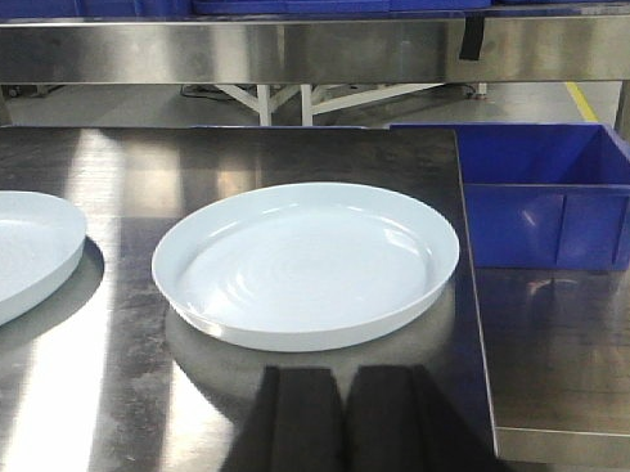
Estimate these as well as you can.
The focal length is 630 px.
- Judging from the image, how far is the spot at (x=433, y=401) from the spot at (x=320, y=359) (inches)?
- My estimate is 8.8 inches.
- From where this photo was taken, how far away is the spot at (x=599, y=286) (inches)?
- Around 42.2 inches.
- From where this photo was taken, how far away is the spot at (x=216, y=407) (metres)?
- It's 0.296 metres away.
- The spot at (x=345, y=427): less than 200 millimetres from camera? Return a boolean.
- true
